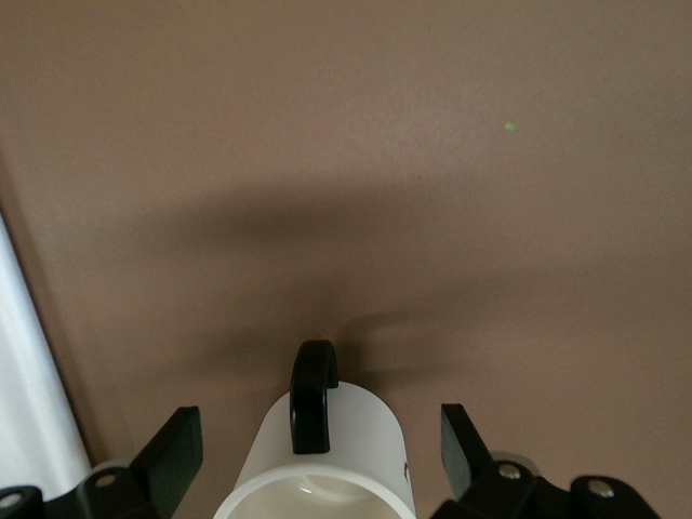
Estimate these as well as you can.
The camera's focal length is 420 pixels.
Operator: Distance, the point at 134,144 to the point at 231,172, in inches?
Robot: About 2.2 inches apart.
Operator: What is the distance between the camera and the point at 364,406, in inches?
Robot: 9.1 inches, roughly.
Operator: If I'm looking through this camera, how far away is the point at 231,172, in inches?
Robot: Approximately 9.1 inches.
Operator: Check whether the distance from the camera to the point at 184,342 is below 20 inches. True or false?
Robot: true
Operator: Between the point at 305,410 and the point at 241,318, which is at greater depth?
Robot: Looks like the point at 241,318.
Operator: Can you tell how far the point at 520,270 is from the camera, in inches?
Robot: It's roughly 9.2 inches from the lens.
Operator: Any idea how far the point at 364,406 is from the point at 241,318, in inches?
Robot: Close to 3.4 inches.
